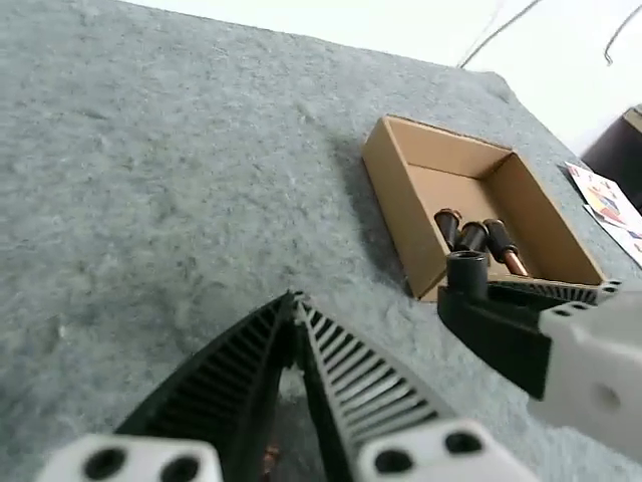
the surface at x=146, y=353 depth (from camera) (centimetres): 19.3
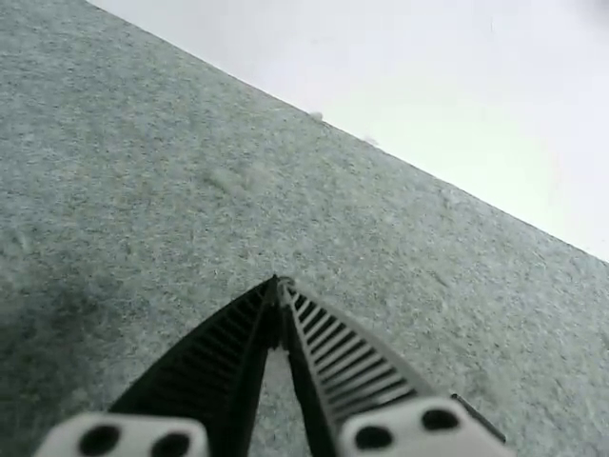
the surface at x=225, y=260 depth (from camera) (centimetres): 24.9
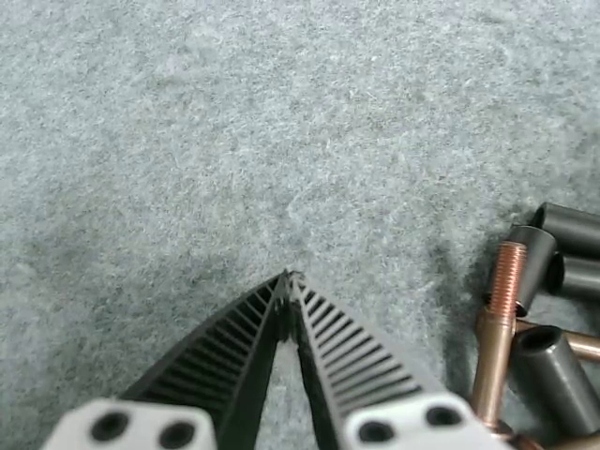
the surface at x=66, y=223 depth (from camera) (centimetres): 20.9
